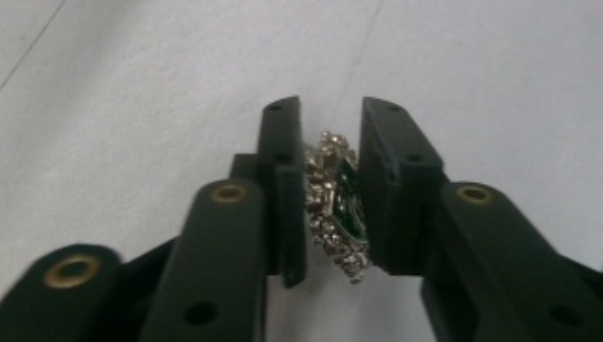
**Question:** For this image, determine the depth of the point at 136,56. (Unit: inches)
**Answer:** 4.9 in, roughly.

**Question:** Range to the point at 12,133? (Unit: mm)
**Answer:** Looks like 113 mm.

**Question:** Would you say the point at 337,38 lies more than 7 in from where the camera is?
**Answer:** nope

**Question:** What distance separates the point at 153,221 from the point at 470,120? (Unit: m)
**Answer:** Roughly 0.100 m in a straight line.

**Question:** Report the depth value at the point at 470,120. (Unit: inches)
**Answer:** Depth: 5.1 in.

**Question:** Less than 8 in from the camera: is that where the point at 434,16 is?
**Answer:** yep

